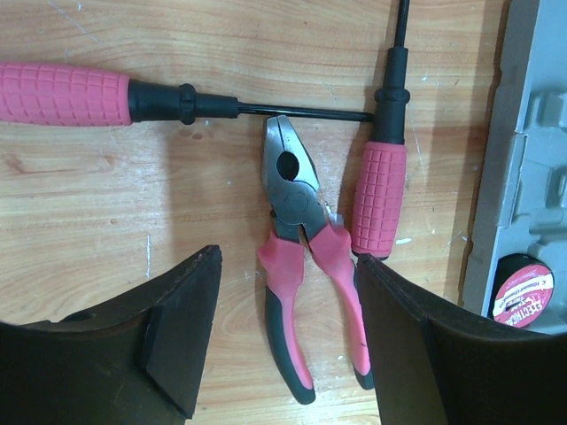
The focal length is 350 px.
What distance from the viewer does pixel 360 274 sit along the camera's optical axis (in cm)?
13.9

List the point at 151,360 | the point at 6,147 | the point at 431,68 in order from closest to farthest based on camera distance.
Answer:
the point at 151,360
the point at 6,147
the point at 431,68

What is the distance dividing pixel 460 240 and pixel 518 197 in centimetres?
3.7

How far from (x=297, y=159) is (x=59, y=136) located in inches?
3.95

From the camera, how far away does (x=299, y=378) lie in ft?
0.596

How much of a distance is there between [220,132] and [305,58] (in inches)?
1.97

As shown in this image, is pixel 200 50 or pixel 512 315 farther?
pixel 512 315

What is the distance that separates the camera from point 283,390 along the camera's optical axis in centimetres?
20.4

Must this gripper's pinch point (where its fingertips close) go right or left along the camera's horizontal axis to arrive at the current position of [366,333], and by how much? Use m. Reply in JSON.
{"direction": "right", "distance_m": 0.029}

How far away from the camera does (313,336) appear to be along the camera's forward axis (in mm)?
196

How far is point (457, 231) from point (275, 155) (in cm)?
11.7

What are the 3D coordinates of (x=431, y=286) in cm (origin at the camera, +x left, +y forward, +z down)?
(-8.3, 20.1, 4.1)

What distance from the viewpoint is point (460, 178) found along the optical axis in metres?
0.184

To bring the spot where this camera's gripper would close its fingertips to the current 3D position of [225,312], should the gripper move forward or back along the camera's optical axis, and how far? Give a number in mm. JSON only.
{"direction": "forward", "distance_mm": 33}

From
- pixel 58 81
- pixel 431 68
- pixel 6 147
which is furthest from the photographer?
pixel 431 68

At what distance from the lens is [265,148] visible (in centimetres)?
14.4

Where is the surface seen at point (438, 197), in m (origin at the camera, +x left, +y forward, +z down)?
(-0.081, 0.185, -0.010)

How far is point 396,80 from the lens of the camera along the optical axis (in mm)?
151

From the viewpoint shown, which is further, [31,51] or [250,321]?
[250,321]

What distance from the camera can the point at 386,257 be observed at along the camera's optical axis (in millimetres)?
166

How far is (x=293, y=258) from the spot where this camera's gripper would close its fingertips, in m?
0.009

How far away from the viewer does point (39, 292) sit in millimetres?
161

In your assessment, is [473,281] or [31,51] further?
[473,281]

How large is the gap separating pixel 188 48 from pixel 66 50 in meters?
0.047

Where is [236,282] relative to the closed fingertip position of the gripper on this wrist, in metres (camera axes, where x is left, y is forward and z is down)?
(0.026, 0.029, 0.016)

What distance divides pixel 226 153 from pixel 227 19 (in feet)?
0.183

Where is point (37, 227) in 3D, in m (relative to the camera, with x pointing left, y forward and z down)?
(0.112, 0.152, 0.005)
